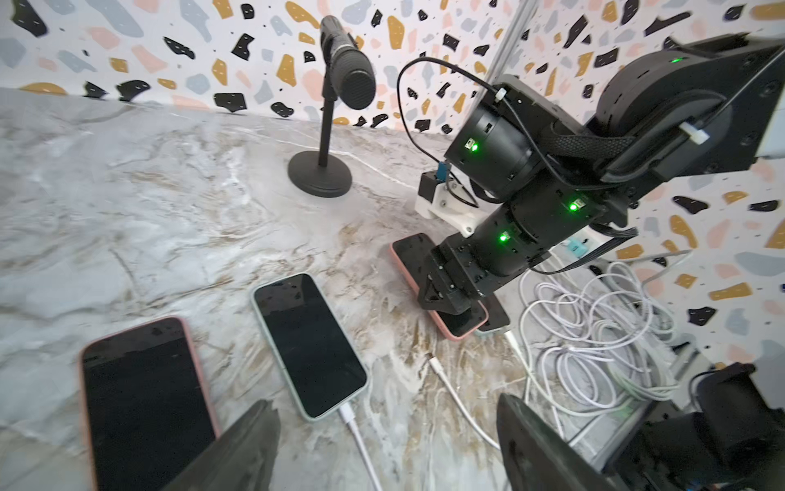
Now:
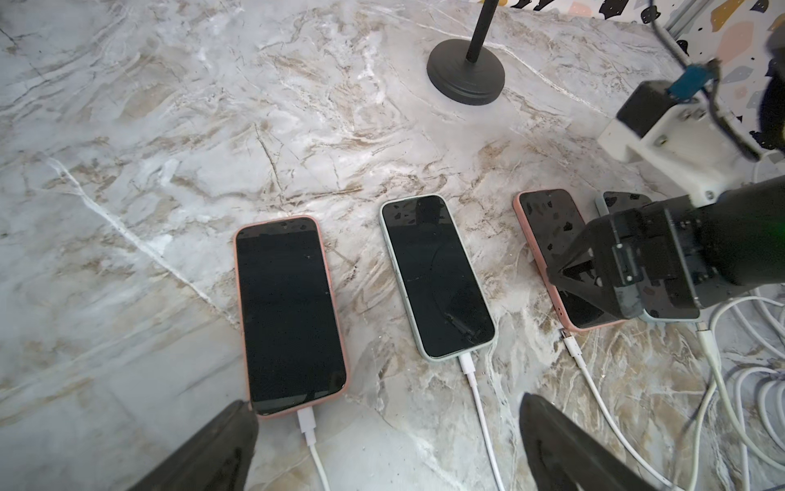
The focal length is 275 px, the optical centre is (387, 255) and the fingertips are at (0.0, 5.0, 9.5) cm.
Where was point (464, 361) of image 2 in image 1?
[344, 412]
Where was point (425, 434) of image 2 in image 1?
out of view
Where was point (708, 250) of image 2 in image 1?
[478, 260]
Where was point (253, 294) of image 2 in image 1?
[103, 414]
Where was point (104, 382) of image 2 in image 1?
out of view
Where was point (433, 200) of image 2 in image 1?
[301, 278]
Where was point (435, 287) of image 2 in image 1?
[310, 353]
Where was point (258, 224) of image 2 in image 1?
[110, 336]
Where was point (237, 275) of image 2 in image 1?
[83, 397]
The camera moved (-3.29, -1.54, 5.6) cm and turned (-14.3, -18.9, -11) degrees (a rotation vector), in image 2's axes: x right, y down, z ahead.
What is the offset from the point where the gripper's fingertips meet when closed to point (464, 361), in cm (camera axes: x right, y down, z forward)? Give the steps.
Same point in image 1: (344, 412)
Lens distortion: small
With the camera's turn undone = (344, 412) rotated by (14.3, 18.9, 11) degrees = (415, 328)
Shift in x = 415 - 464 = -49 px
Pixels from centre = 415 - 387 = 28 px
Depth = (focal length · move right - pixels from centre · move ahead) / shift = (275 · (-3.29) - 28 · 5.6) / (-49) = (-904.75 - 156.8) / (-49) = -1061.55 / (-49) = 21.7 cm
Right of the camera ≈ 6.0 cm
Down from the camera ≈ 7.8 cm
From the fingertips = (right, down, depth) - fingertips = (6.0, 7.8, 21.7) - (0.0, 5.0, 9.5) = (6.0, 2.8, 12.2) cm
Between the fingers? no
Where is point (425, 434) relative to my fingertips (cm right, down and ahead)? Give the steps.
Same point in image 1: out of view, so can't triangulate
Depth by eye ≈ 20.7 cm
Right of the camera ≈ 2.8 cm
Down from the camera ≈ 12.6 cm
From the fingertips = (right, down, depth) - fingertips = (2.8, 12.6, 20.7) - (0.0, 5.0, 9.5) = (2.8, 7.6, 11.2) cm
Between the fingers? no
